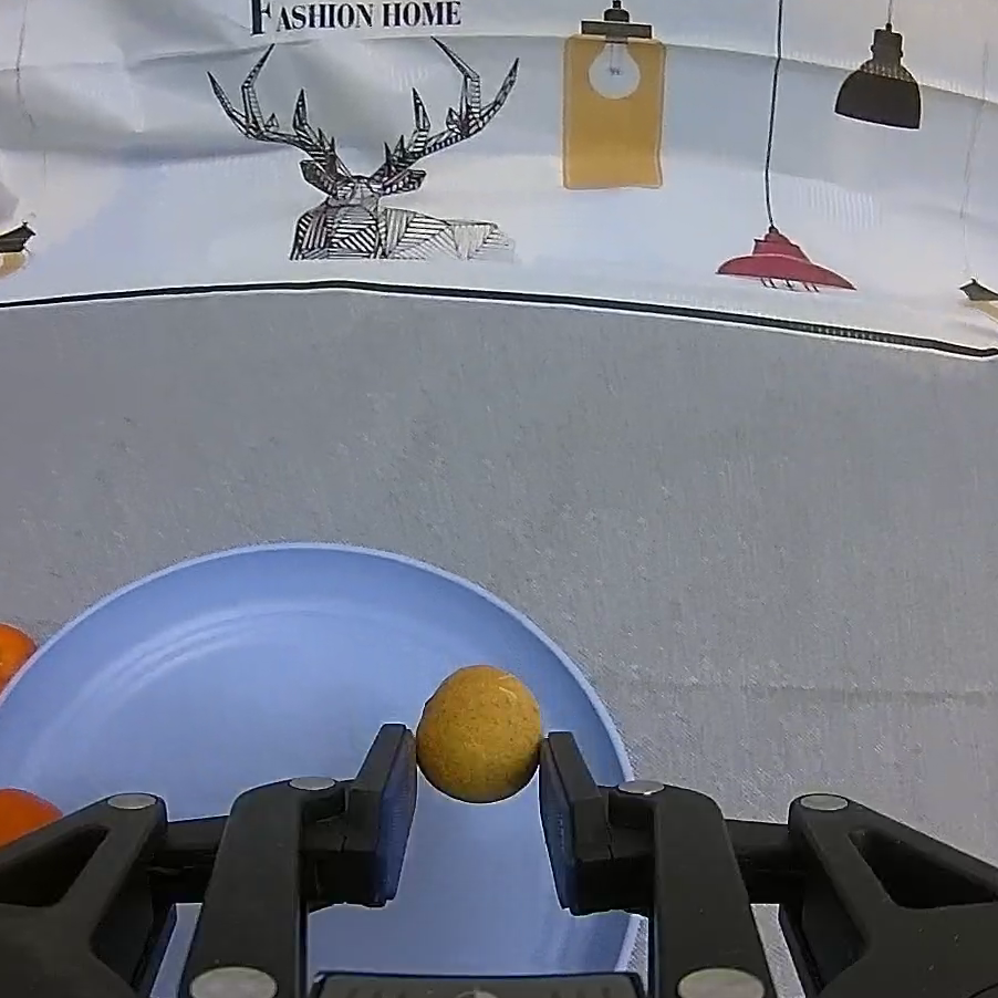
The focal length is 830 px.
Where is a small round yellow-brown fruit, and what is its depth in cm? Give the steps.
Pixel: (479, 733)
Endpoints: (462, 800), (498, 668)
Span in pixels = sqrt((498 - 462)**2 + (800 - 668)**2) = 137 px
Actual span ~ 2.5 cm
Depth = focal length * actual span / span in pixels = 830 * 2.5 / 137 = 15.1 cm
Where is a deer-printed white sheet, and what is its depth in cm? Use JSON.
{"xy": [488, 146], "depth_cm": 46.4}
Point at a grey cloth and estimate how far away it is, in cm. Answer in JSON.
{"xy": [820, 533], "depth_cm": 30.7}
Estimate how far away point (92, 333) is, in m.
0.384
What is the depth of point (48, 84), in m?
0.417
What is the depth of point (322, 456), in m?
0.330
